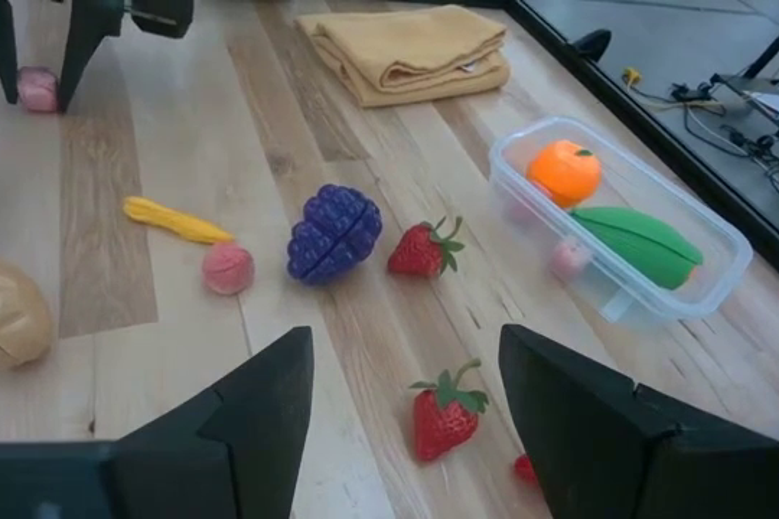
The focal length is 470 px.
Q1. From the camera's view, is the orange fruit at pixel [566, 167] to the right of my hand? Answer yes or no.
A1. yes

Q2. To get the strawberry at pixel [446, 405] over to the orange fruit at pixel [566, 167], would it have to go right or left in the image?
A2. right

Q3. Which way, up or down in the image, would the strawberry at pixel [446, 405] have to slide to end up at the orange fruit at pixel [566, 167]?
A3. up

